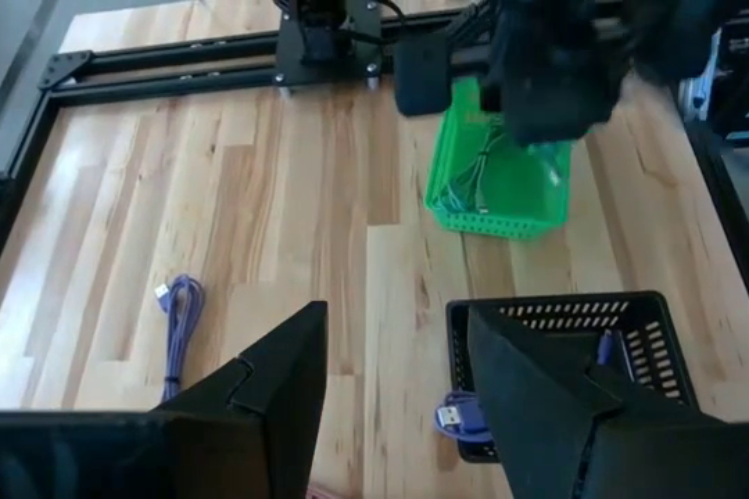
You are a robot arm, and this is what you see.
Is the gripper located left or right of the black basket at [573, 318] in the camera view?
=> Left.
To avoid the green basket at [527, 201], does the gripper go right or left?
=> Left.
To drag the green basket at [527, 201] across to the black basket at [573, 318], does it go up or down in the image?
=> Down.
